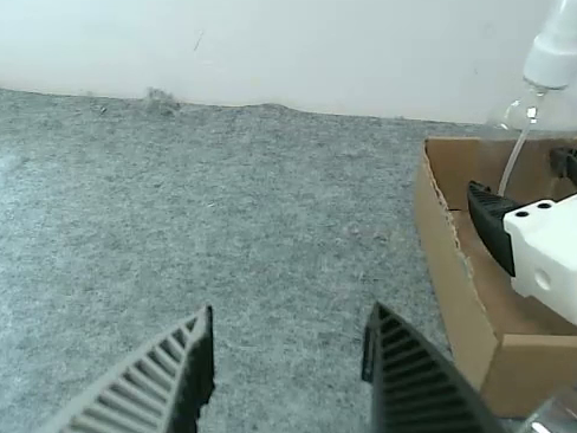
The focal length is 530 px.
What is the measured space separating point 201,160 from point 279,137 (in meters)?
0.082

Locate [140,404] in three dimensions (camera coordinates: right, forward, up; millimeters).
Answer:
(-26, 93, -33)

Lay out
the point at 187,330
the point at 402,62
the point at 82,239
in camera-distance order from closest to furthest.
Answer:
the point at 187,330 < the point at 82,239 < the point at 402,62

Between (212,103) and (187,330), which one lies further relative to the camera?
(212,103)

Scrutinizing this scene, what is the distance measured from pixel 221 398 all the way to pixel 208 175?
225 mm

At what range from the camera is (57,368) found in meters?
0.316

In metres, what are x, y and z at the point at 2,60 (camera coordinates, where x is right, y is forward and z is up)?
(-0.332, 0.616, 0.181)

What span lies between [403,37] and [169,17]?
0.784 ft

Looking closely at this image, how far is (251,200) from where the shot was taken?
44.7cm

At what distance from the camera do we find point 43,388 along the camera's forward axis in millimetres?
305

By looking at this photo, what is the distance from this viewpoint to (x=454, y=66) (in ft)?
1.791

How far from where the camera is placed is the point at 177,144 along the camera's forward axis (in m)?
0.513

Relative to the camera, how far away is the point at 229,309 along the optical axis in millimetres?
355

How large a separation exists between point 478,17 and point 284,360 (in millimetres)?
376

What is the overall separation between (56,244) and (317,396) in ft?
0.762

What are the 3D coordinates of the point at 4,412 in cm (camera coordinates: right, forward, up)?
(-16.0, 29.2, -11.0)

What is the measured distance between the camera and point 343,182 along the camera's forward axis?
0.468 meters

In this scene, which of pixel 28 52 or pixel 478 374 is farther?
pixel 28 52

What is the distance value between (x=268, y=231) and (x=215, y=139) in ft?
0.482

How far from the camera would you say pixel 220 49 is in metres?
0.569

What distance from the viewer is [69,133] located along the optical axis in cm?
52.9

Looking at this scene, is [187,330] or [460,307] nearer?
[187,330]

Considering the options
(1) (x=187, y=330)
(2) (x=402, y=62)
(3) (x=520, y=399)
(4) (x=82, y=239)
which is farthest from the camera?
(2) (x=402, y=62)
